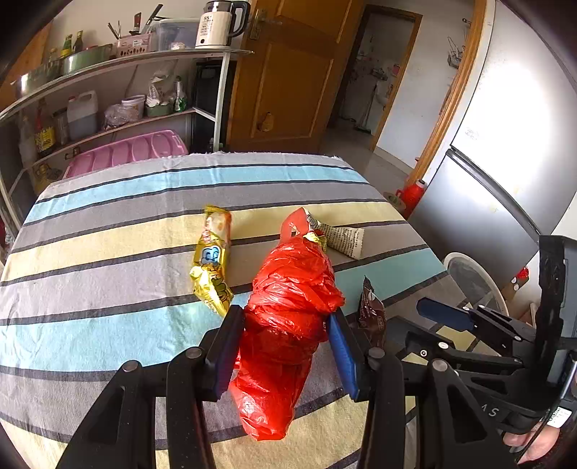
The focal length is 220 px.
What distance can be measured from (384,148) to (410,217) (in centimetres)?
190.6

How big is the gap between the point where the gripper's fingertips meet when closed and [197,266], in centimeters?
7.9

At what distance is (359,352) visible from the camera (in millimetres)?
77

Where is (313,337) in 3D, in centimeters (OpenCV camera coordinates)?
(1.3, 4.1, 10.1)

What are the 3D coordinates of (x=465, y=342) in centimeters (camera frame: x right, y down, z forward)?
(20.5, 10.3, 17.6)

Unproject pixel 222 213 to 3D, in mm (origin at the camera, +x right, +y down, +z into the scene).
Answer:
(-57, -35, 192)

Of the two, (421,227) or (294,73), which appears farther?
(294,73)

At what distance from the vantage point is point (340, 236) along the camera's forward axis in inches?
8.77

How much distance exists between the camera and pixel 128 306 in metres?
0.137

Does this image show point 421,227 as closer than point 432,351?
No

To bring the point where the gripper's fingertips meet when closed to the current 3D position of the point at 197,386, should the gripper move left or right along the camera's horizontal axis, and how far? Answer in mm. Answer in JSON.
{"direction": "left", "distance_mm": 30}

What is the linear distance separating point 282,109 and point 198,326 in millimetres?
1292

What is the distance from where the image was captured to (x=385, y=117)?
6.456ft

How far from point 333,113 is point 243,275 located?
9.796 feet

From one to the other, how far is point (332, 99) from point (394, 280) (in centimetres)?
151.5

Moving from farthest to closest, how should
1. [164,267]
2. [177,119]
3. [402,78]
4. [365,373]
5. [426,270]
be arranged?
[402,78], [177,119], [426,270], [164,267], [365,373]

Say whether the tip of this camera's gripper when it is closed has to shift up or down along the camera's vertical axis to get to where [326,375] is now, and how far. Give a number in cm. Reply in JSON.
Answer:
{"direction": "down", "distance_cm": 5.3}

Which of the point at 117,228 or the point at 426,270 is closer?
the point at 117,228

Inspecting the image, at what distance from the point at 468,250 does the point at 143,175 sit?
901 mm

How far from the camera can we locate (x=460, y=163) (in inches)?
19.99

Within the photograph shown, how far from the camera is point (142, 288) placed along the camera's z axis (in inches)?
5.92

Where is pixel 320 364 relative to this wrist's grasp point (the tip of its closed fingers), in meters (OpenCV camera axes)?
(0.025, 0.046, 0.014)

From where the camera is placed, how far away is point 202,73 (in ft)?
2.746

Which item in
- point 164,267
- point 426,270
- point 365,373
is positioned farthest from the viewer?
point 426,270

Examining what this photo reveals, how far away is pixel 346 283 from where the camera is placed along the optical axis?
201 millimetres

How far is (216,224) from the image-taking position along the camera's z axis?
18.4 cm

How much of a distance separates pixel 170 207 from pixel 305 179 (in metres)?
0.196
